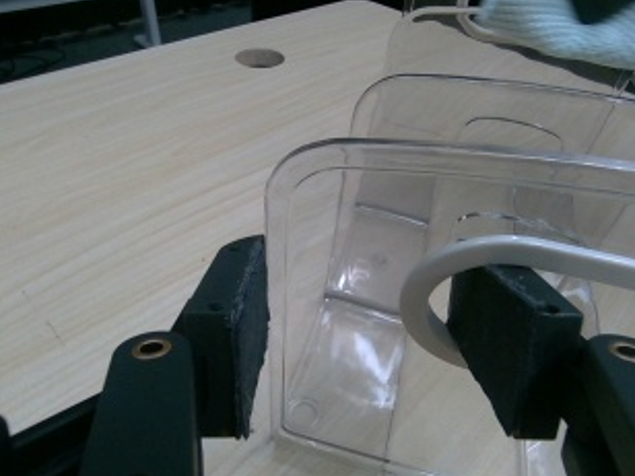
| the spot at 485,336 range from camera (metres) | 0.084 |
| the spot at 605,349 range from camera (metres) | 0.064 |
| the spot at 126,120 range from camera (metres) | 0.354 |
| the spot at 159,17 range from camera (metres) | 2.351 |
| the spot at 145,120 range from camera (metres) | 0.356 |
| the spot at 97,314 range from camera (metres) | 0.222 |
